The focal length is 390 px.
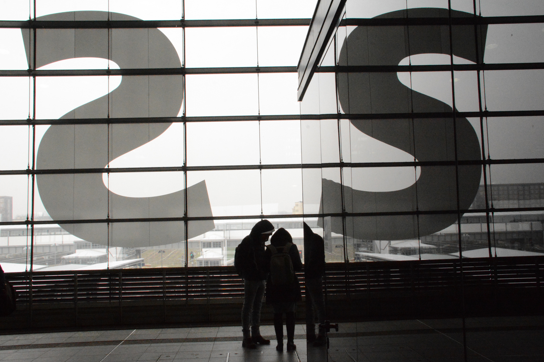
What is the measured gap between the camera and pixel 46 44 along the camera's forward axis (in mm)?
9106

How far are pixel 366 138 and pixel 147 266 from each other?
8262mm

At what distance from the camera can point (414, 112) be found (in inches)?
40.6

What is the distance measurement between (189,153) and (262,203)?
207 centimetres

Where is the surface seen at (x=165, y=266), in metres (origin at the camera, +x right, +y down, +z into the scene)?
(-2.40, 1.92, 8.74)

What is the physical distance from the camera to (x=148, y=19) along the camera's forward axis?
30.6 feet

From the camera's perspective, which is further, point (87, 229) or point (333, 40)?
point (87, 229)

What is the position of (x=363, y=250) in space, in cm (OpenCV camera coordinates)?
(38, 29, 159)

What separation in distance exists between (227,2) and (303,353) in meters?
8.15

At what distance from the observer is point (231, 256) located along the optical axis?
893 cm

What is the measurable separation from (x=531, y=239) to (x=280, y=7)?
389 inches

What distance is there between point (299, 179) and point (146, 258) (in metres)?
3.95

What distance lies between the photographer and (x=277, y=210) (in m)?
9.13

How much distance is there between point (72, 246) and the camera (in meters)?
8.84

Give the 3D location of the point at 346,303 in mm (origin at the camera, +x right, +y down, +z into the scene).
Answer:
(389, 639, 2021)

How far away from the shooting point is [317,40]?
3.01m

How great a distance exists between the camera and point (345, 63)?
1904mm

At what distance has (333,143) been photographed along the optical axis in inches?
89.3

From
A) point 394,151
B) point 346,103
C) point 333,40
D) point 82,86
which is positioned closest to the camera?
point 394,151

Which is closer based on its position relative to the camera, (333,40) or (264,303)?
(333,40)

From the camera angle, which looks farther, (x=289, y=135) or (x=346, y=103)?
(x=289, y=135)

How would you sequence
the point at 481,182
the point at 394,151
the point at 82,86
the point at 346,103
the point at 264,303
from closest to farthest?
the point at 481,182 < the point at 394,151 < the point at 346,103 < the point at 264,303 < the point at 82,86

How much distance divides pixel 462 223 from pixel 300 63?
3.90 meters
